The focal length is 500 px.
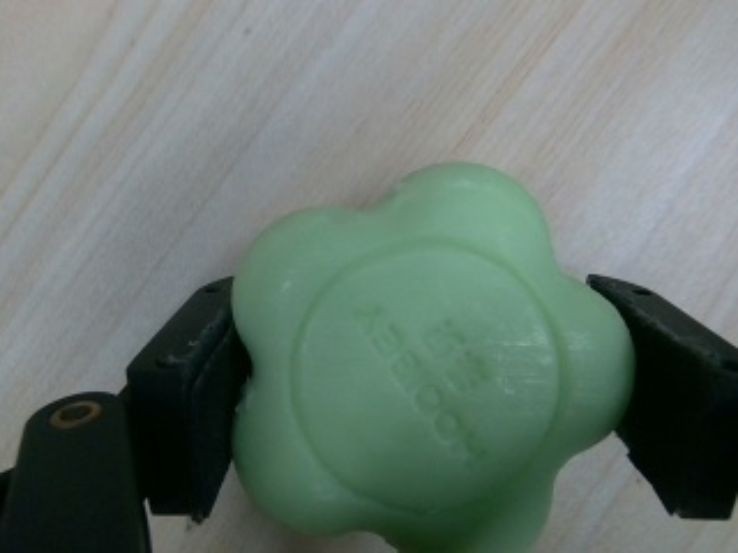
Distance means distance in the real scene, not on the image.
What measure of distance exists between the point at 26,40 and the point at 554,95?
11.7 centimetres

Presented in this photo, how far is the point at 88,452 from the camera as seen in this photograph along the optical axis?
0.058 meters

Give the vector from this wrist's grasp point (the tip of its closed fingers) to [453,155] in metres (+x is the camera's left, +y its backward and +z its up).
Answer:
(-0.007, 0.004, 0.034)

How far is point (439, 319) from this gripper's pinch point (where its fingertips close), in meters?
0.044

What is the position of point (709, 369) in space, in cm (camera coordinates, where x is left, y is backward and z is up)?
(-4.6, -6.6, -1.3)

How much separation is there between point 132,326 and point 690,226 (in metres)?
0.124

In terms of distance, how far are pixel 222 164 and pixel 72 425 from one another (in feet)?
0.209

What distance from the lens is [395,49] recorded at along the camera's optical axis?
0.359 feet

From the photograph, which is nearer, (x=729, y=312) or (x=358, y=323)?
(x=358, y=323)

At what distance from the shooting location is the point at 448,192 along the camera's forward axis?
0.075 meters

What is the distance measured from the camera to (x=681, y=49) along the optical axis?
10.9 centimetres

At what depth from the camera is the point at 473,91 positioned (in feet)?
0.359

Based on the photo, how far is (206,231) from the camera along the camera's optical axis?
10.9 centimetres

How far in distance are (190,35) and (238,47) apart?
1.1 cm

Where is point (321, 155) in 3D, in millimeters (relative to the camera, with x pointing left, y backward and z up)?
(10, -109, 26)

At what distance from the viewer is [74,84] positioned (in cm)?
11.0

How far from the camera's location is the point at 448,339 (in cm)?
6.9

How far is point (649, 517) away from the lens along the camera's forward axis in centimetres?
10.7

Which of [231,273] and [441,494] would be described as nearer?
[441,494]

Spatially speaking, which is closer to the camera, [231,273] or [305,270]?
[305,270]

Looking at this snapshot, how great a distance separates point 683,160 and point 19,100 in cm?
14.6

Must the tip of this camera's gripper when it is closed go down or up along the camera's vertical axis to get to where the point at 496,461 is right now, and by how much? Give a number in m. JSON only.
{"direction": "down", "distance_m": 0.018}

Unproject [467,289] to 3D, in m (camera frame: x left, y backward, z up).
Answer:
(-0.014, -0.070, -0.002)

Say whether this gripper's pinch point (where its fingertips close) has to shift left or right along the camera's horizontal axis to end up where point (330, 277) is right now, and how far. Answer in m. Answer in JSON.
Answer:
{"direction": "left", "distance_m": 0.017}

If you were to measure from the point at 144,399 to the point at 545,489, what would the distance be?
0.192 feet
